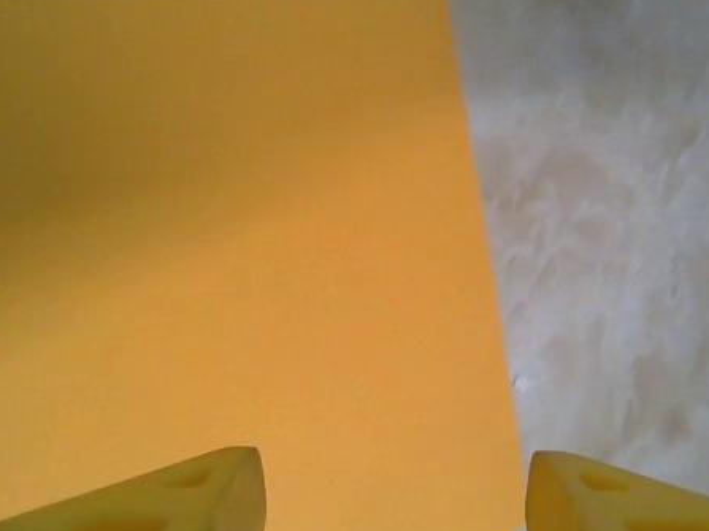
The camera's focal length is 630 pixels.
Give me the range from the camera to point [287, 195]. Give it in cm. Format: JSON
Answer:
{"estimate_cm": 17.0}
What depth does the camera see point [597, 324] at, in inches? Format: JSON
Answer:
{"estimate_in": 10.1}
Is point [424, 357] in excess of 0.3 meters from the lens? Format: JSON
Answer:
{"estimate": false}
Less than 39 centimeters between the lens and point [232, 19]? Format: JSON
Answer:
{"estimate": true}
